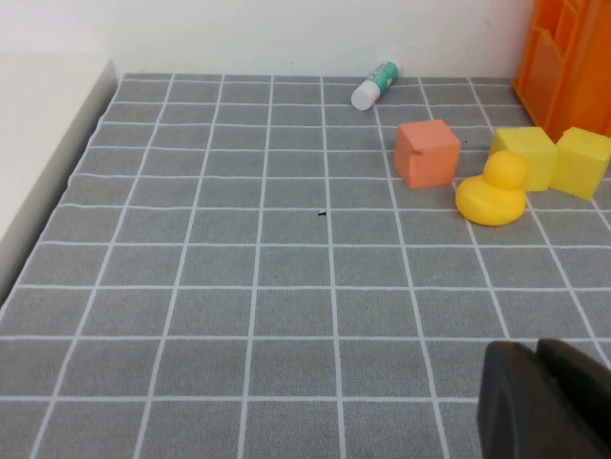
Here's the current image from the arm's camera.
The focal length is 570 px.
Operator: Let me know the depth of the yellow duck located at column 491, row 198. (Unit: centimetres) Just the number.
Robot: 41.6
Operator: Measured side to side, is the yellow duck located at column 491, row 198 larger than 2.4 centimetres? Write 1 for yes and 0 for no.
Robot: 1
